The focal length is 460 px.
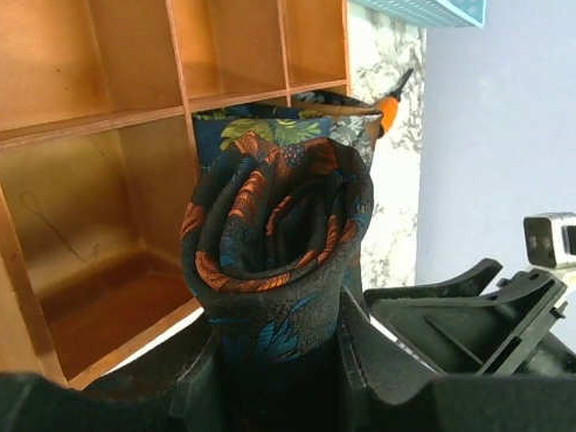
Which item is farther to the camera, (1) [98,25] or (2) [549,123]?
(2) [549,123]

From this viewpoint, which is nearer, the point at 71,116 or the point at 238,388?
the point at 238,388

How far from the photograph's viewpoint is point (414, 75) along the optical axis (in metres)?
0.63

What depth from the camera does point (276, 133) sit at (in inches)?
7.92

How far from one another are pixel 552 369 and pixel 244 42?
29.9 centimetres

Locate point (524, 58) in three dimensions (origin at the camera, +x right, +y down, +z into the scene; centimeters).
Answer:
(32.2, -21.5, 61.6)

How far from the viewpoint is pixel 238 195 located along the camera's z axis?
0.11 meters

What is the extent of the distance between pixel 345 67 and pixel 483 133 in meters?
0.41

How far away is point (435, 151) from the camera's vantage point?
2.274 ft

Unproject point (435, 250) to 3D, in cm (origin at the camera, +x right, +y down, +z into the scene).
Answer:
(23.5, 5.5, 71.8)

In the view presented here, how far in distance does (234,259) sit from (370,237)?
0.45 metres

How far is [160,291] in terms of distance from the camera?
22.4cm

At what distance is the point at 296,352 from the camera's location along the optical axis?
9.2 centimetres

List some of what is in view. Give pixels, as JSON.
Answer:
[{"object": "rolled tie", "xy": [276, 227]}]

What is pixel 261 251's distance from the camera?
109 mm

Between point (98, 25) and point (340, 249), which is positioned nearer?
point (340, 249)

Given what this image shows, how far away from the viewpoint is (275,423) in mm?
99

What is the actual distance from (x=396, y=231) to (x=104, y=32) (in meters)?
0.48
